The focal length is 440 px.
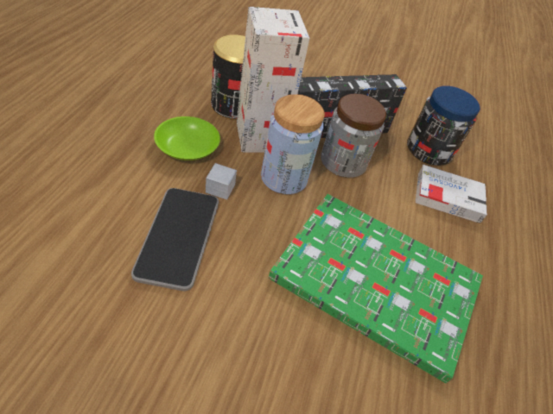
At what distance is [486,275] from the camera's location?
0.582 meters

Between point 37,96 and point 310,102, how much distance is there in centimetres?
42.4

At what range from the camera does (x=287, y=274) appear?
51.7 centimetres

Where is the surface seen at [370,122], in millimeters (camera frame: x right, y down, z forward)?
(126, -114, 588)

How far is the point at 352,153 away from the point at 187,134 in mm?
250

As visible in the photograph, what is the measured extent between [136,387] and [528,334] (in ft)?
1.489

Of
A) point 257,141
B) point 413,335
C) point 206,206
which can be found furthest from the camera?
point 257,141

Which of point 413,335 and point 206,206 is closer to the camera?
point 413,335

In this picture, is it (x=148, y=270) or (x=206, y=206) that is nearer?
(x=148, y=270)

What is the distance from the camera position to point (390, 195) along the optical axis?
0.655m

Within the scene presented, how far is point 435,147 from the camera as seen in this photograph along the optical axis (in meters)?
0.684

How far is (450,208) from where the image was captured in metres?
0.640

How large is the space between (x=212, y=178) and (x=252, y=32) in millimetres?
189

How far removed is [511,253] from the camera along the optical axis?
0.615m

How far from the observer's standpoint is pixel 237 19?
93.5 cm

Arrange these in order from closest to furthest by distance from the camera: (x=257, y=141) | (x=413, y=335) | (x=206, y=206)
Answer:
(x=413, y=335) → (x=206, y=206) → (x=257, y=141)

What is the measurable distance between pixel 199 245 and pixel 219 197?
0.089 metres

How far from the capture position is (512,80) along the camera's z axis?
0.949 metres

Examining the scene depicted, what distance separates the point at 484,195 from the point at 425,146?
11.6 cm

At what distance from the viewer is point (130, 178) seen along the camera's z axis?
600 mm

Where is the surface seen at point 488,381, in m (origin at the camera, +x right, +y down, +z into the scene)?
(0.235, 0.194, 0.483)

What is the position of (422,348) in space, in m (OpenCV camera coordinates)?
(0.160, 0.155, 0.480)

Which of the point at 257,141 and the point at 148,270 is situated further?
the point at 257,141
